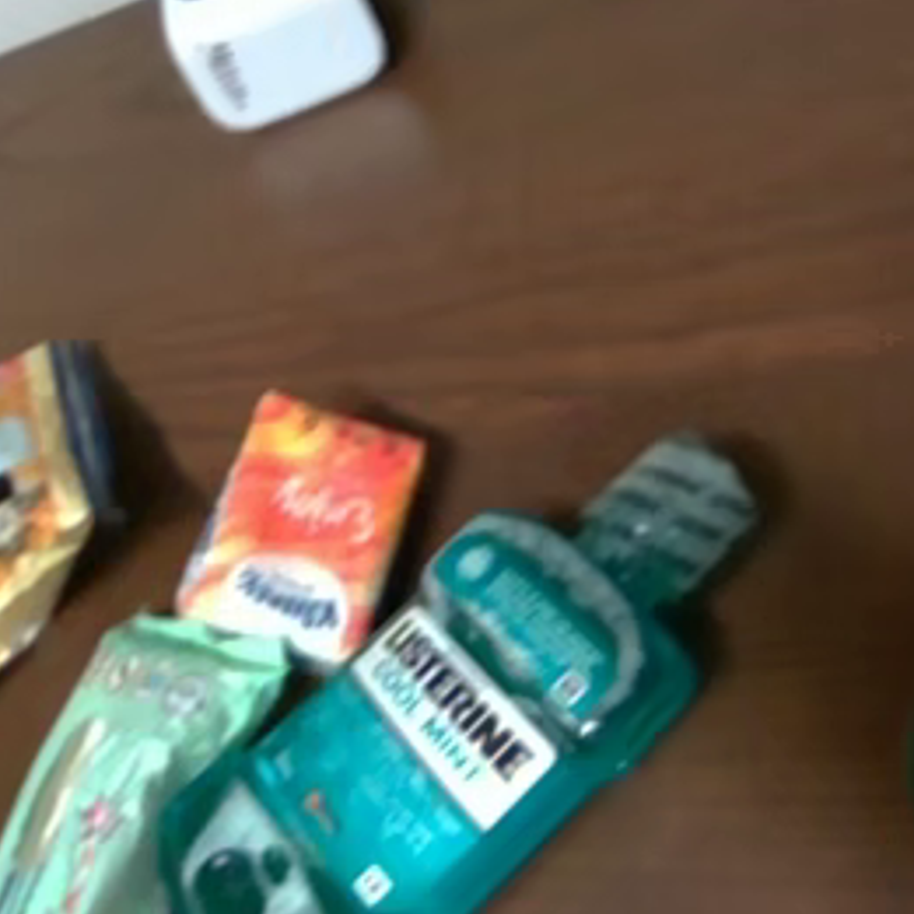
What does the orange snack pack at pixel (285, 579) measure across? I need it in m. 0.051 m
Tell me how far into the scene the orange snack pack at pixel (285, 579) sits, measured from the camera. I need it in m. 0.315 m
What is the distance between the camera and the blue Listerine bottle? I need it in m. 0.261 m
